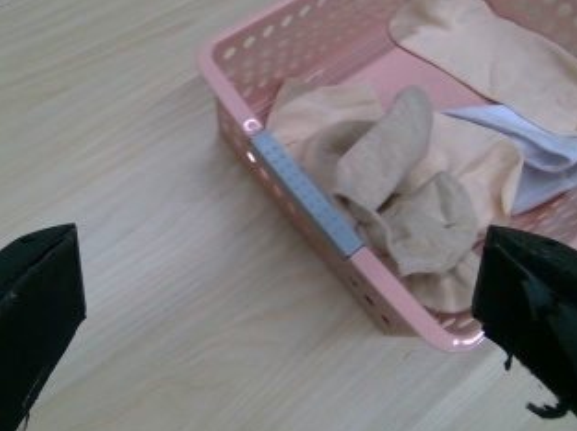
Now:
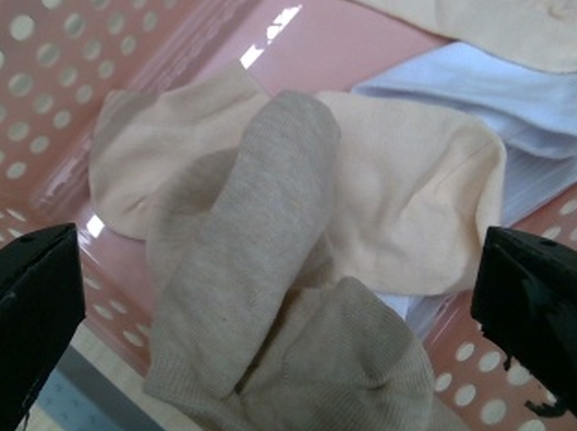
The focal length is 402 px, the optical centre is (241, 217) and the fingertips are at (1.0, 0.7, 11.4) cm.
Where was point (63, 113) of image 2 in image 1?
[266, 78]
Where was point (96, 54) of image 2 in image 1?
[298, 51]
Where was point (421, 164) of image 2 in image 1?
[473, 155]
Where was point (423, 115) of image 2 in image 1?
[478, 130]
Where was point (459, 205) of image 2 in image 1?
[491, 187]
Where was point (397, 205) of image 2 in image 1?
[456, 174]
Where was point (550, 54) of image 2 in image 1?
[555, 124]
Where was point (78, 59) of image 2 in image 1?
[290, 50]
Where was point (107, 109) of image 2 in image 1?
[286, 86]
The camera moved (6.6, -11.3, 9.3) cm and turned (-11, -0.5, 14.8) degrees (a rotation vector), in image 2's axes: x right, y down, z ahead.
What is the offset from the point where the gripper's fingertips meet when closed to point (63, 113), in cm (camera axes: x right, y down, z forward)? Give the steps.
In image 1: (266, 78)
Lens distortion: small
With the camera's turn undone = (266, 78) rotated by (11, 0.5, -14.8) degrees = (222, -17)
Shift in x = 222 - 63 = 159 px
Pixels from centre = 222 - 241 = -19 px
Depth = (focal length * move right - pixels from centre * move ahead) / shift = (402 * 6.6 - (-19) * 9.3) / 159 = (2653.2 - (-176.7)) / 159 = 2829.9 / 159 = 17.8 cm
Right of the camera ≈ -8.0 cm
Down from the camera ≈ -4.7 cm
Offset = (right, down, depth) - fingertips = (-8.0, -4.7, 17.8) - (1.0, 0.7, 11.4) = (-9.0, -5.4, 6.4) cm
If I closed now, would that point be between the fingertips? no
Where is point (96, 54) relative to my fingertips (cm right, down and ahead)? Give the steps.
In image 1: (298, 51)
Lens distortion: small
With the camera's turn undone = (298, 51) rotated by (11, 0.5, -14.8) degrees = (248, -59)
Shift in x = 248 - 96 = 152 px
Pixels from centre = 248 - 241 = 7 px
Depth = (focal length * move right - pixels from centre * move ahead) / shift = (402 * 6.6 - 7 * 9.3) / 152 = (2653.2 - 65.1) / 152 = 2588.1 / 152 = 17.0 cm
Right of the camera = (x - centre x) * depth / focal length = (96 - 241) * 17.0 / 402 = -6.1 cm
Down from the camera = (y - centre y) * depth / focal length = (54 - 217) * 17.0 / 402 = -6.9 cm
Offset = (right, down, depth) - fingertips = (-6.1, -6.9, 17.0) - (1.0, 0.7, 11.4) = (-7.1, -7.6, 5.6) cm
If I closed now, would that point be between the fingertips? no
